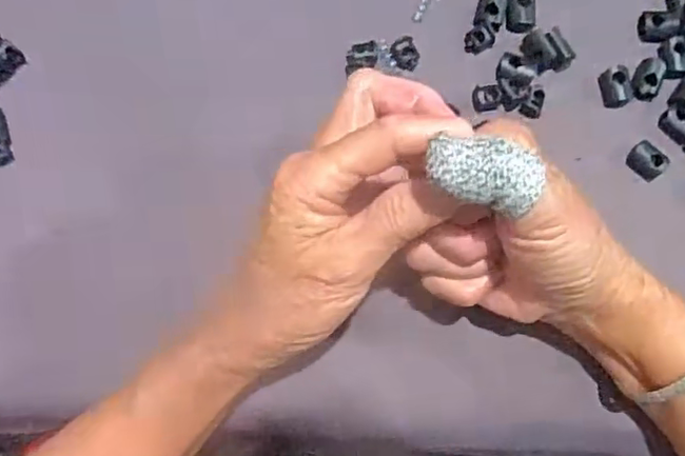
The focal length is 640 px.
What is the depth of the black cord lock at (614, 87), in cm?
35.1
